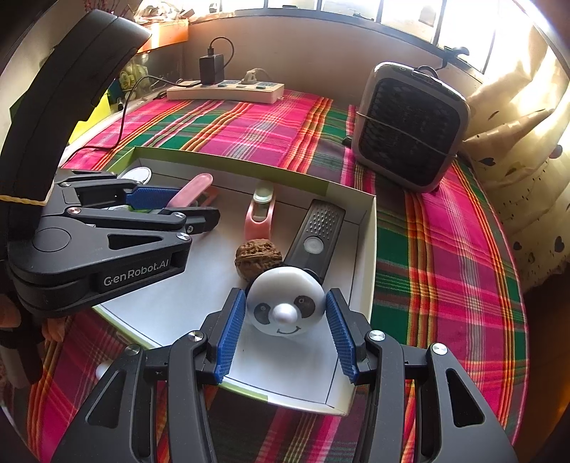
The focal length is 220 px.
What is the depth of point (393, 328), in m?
0.13
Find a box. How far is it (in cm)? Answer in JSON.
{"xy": [295, 372], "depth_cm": 11.1}
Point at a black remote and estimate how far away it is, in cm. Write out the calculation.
Location: (311, 249)
Endpoints: (298, 230), (334, 247)
Apparent size = √((334 − 298)² + (247 − 230)²) = 40 px
Real size ≈ 2.6 cm
Depth = focal length × real size ÷ apparent size = 220 × 2.6 ÷ 40 = 14.3 cm
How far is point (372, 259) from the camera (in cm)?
12.2
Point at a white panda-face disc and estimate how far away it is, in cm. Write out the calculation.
Location: (285, 299)
Endpoints: (285, 266), (285, 336)
Apparent size = 336 − 266 = 70 px
Real size ≈ 3.9 cm
Depth = focal length × real size ÷ apparent size = 220 × 3.9 ÷ 70 = 12.3 cm
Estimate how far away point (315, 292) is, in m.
0.12
